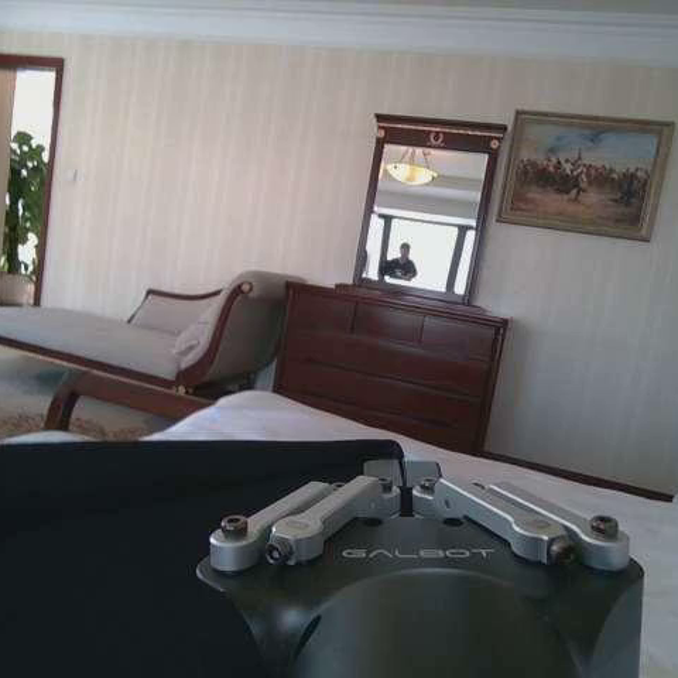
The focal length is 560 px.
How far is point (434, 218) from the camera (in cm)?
317.8
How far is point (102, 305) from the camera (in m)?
3.883
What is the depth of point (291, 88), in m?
3.398
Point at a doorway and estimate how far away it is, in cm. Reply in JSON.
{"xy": [13, 185], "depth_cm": 456.7}
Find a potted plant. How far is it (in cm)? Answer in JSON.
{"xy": [24, 212], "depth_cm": 454.6}
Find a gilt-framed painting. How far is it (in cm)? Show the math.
Position in the image: (586, 174)
Edges: (505, 162), (659, 182)
Apparent size = √((659 - 505)² + (182 - 162)²) = 155 px
Real size ≈ 80.5 cm
Distance from the camera = focal length · real size / apparent size = 560 · 80.5 / 155 = 290.8 cm
